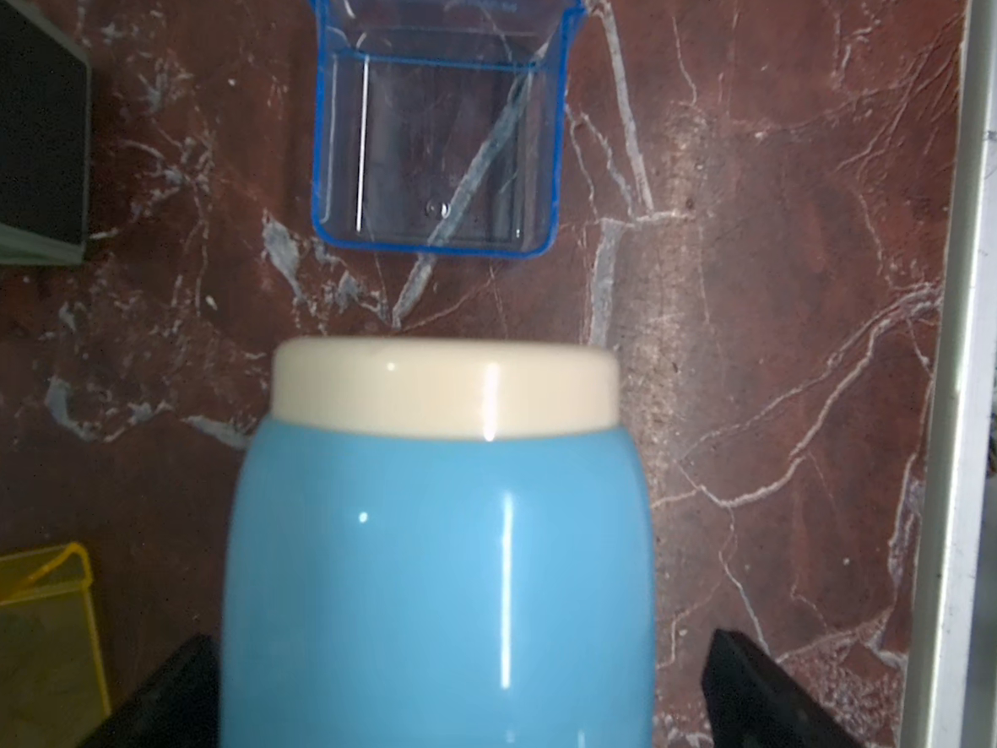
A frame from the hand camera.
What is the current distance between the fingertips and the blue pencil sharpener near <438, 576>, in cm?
Approx. 5 cm
